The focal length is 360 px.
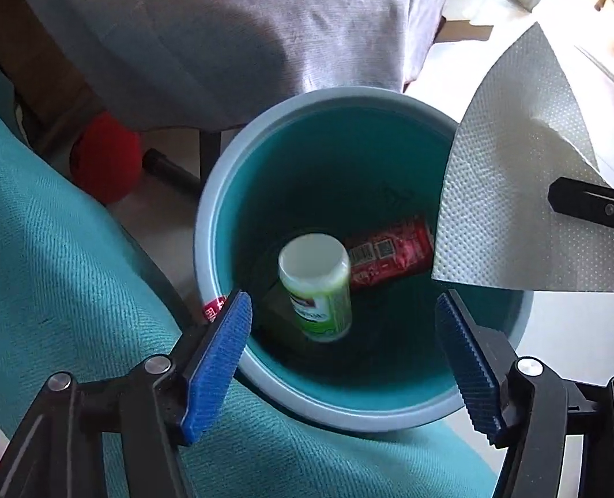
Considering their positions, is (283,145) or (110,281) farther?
(283,145)

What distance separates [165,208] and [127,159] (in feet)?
0.39

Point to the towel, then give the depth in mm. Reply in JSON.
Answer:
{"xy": [513, 181], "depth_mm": 154}

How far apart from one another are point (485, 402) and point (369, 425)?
5.06 inches

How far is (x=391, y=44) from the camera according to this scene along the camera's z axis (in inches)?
10.86

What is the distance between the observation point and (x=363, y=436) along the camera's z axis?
0.19 metres

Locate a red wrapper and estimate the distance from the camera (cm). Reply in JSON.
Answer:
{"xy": [392, 253], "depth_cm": 31.9}

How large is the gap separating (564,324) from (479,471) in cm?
70.4

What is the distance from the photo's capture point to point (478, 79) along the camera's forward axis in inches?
33.62

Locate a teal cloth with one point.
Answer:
[6, 267]

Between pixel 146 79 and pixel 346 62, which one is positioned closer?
pixel 346 62

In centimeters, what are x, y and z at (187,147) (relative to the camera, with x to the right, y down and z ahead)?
(-24.3, -19.6, 65.8)

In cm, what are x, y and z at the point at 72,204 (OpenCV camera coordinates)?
(-15.3, -2.4, 19.2)

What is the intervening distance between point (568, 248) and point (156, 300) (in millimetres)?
218

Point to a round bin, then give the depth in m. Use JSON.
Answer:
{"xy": [213, 204], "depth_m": 0.203}

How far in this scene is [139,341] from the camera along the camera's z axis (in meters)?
0.13

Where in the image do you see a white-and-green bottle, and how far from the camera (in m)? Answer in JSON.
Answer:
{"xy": [320, 290], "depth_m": 0.232}

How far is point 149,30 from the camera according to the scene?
0.758 ft

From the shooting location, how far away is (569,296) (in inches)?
27.94

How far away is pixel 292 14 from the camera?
8.62 inches

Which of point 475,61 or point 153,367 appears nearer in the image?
point 153,367

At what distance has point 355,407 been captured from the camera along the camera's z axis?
198 millimetres
